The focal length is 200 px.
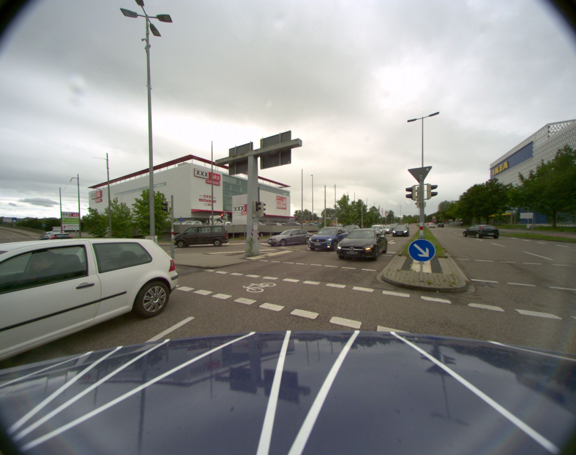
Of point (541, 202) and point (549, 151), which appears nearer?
point (541, 202)

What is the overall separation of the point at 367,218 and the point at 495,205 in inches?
1457

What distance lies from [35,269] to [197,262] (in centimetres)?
791

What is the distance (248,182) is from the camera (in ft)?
37.3

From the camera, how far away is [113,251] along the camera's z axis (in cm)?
329

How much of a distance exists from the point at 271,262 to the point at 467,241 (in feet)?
61.8

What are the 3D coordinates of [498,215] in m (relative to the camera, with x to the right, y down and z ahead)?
(58.96, -4.08, 57.07)

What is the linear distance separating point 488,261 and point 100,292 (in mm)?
13022

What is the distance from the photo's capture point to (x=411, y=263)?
5326 millimetres

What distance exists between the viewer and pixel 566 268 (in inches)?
296

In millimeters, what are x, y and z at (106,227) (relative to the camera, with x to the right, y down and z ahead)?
(-40470, -572, 44722)

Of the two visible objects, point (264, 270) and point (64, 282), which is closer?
point (64, 282)

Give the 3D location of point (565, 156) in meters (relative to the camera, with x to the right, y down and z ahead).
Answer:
(47.74, -12.57, 35.00)

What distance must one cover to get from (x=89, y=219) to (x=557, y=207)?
98.5 m

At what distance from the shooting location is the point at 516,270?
722 cm

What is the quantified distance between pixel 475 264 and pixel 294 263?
7.58 meters

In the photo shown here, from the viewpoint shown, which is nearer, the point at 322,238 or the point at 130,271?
the point at 130,271

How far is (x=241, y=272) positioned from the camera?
8078 mm

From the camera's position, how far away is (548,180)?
35.4m

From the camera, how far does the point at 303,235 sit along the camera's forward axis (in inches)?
725

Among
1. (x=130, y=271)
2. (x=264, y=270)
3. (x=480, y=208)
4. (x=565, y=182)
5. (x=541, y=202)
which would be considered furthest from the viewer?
(x=480, y=208)

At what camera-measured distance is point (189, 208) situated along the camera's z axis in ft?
262

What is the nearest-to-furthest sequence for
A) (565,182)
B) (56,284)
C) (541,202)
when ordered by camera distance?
(56,284)
(565,182)
(541,202)
